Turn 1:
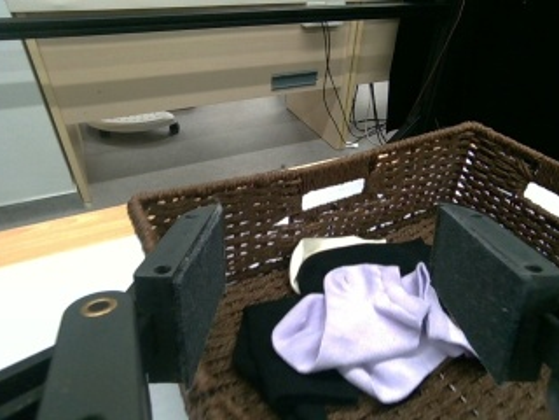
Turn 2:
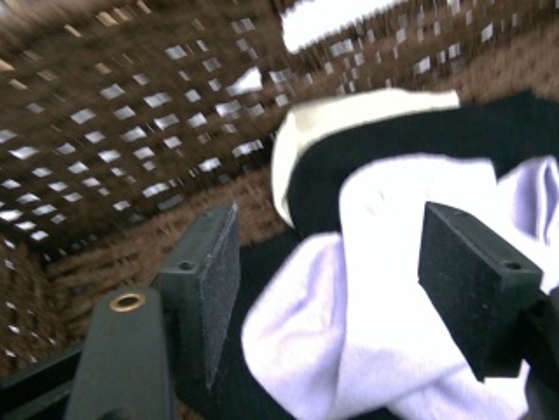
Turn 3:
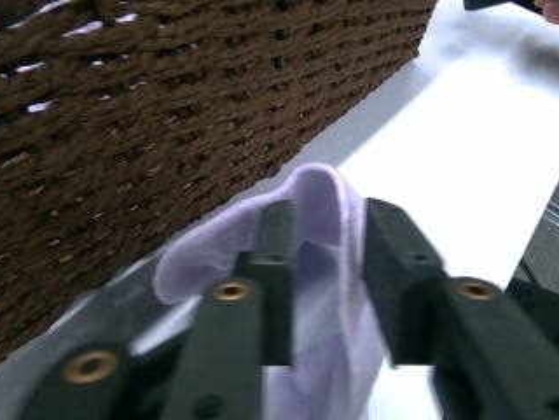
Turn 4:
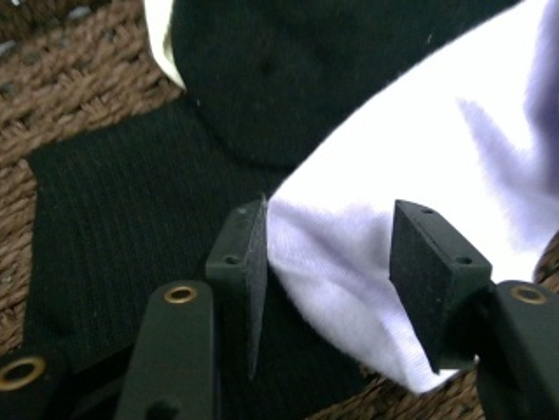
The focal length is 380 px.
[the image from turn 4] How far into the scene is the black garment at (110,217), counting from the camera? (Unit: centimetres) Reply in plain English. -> Close to 11 cm.
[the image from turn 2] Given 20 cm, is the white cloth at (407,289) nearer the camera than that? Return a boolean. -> true
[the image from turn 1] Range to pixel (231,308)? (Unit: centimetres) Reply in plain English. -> Looks like 35 cm.
